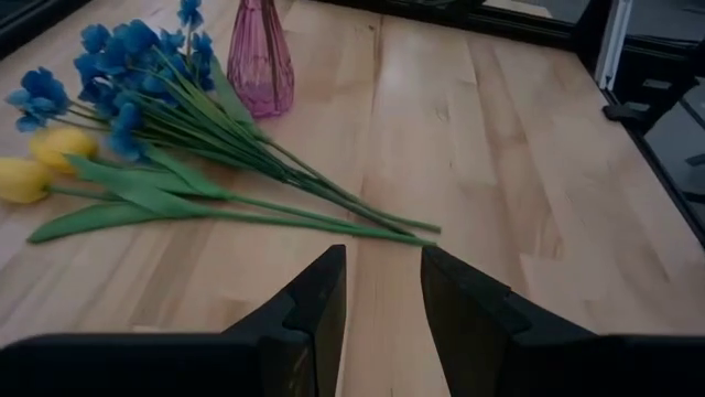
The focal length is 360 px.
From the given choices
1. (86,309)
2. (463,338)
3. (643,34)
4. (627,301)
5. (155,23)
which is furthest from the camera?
(643,34)

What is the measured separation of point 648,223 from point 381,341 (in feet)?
1.009

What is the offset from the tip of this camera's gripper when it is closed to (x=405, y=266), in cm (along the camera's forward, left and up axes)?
(17.2, -3.0, -3.2)

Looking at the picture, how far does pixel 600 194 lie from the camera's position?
371 mm

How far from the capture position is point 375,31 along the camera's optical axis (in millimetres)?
529

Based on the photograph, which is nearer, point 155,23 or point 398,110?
point 398,110

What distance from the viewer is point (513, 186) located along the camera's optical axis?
0.358m

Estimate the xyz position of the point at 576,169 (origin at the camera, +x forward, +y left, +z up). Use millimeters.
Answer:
(392, -246, 36)

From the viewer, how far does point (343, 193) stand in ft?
1.032

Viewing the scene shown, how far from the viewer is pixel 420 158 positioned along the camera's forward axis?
0.364 meters

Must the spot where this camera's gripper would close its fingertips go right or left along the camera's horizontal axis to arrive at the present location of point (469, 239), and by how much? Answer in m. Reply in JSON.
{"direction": "right", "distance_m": 0.089}

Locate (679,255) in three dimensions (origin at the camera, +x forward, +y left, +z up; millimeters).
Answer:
(333, -306, -51)

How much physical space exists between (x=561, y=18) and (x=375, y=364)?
0.673m

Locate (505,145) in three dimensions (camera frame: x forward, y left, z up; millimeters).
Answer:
(400, -169, 64)

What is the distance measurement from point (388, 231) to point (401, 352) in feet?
0.325

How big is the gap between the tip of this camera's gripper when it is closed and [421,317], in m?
0.165

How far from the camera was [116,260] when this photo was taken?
0.249 metres

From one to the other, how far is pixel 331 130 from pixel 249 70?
0.097m

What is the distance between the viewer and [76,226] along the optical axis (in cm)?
25.5

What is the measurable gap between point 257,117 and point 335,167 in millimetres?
102

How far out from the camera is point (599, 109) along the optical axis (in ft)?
1.586

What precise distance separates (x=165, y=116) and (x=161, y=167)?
4.2 cm

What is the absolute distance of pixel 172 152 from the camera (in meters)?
0.310

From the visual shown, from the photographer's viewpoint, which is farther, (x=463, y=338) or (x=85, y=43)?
(x=85, y=43)

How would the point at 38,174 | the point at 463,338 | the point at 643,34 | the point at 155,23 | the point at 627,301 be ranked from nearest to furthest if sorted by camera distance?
the point at 463,338 → the point at 38,174 → the point at 627,301 → the point at 155,23 → the point at 643,34

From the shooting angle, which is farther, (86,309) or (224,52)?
(224,52)

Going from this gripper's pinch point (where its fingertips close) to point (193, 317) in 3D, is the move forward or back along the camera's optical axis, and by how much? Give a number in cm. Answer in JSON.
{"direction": "forward", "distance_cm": 12.4}
